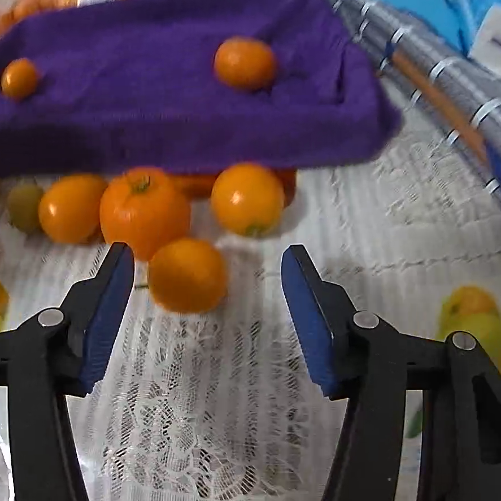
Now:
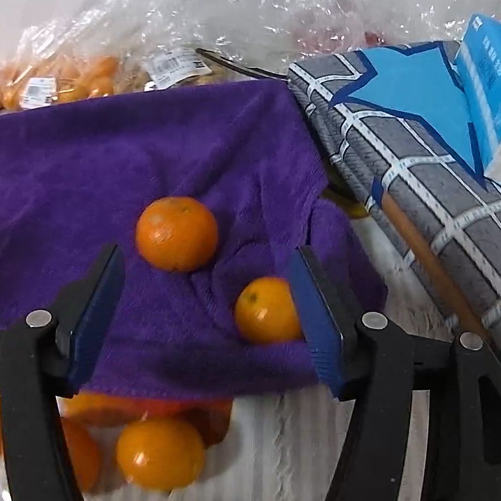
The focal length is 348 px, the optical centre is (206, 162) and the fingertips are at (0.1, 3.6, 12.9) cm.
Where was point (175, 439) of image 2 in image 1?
[264, 178]
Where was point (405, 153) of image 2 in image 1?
[408, 22]
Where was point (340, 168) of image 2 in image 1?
[360, 44]
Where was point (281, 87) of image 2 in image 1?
out of view
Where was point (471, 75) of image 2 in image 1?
out of view
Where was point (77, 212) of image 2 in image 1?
[149, 65]
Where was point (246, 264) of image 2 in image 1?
[295, 89]
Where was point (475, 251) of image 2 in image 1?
[461, 76]
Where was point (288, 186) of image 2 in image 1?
[324, 43]
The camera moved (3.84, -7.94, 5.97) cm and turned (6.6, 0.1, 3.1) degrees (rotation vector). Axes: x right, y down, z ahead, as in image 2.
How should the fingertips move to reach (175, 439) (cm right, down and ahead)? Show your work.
In image 1: (264, 178)
Lens distortion: too large to triangulate
Depth ≈ 9.7 cm
Right of the camera ≈ -1.1 cm
Down from the camera ≈ 10.1 cm
Offset = (right, down, depth) - fingertips = (-1.1, 10.1, 9.7) - (0.1, 3.6, 12.9) = (-1.2, 6.5, -3.2) cm
Between the fingers? no
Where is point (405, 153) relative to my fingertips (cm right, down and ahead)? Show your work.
In image 1: (408, 22)
Lens distortion: too large to triangulate
Depth ≈ 16.2 cm
Right of the camera ≈ 10.5 cm
Down from the camera ≈ -0.5 cm
Offset = (right, down, depth) - fingertips = (10.5, -0.5, 16.2) - (0.1, 3.6, 12.9) = (10.4, -4.1, 3.3) cm
Between the fingers? no
